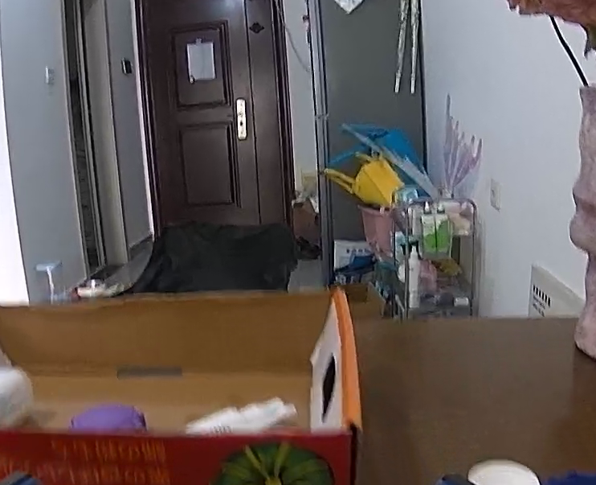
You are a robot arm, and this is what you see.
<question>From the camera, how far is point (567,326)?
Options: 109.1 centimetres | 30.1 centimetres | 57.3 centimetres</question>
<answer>57.3 centimetres</answer>
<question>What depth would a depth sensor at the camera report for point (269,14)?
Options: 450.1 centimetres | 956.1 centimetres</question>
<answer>450.1 centimetres</answer>
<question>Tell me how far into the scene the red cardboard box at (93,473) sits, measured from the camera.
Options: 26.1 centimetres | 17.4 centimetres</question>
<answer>26.1 centimetres</answer>
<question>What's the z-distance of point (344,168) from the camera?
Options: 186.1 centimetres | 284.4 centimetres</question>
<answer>284.4 centimetres</answer>
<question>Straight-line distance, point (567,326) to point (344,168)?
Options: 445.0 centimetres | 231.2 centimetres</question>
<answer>231.2 centimetres</answer>
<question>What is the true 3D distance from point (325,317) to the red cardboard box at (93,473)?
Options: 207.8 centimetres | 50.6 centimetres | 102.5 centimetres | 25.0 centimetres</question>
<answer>25.0 centimetres</answer>
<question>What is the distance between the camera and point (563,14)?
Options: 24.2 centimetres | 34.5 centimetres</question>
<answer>34.5 centimetres</answer>
